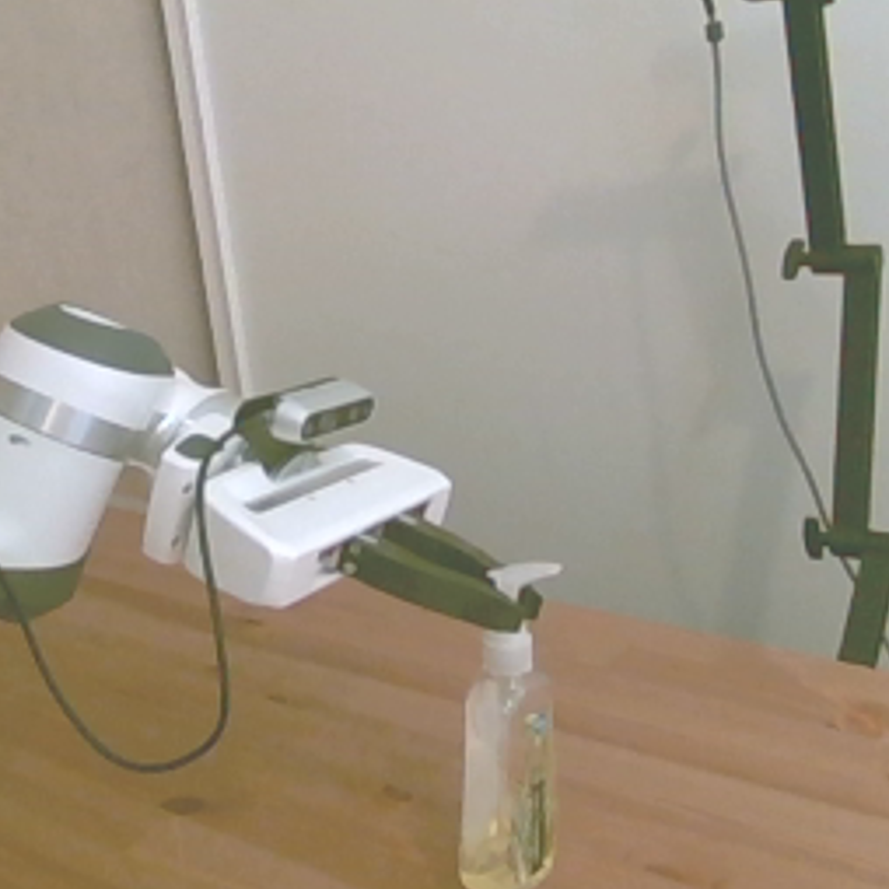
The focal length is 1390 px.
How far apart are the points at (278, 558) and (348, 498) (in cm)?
9.6
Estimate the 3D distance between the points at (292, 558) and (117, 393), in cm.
13.5
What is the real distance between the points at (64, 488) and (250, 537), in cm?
11.2
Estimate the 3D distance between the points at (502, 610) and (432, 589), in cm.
3.9
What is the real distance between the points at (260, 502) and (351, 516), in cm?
5.1
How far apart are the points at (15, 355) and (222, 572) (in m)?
0.165
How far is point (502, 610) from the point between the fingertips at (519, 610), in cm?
1.6
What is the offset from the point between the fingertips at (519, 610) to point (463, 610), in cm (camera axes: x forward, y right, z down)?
-0.3, -3.1, -0.1
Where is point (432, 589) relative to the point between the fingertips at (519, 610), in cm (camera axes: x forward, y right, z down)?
0.1, -4.7, -1.1
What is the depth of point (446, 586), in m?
0.750
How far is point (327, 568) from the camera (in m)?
0.773
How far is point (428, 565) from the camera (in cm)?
75.5
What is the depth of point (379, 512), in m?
0.795
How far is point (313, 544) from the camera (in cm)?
73.4
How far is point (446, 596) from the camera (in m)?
0.751
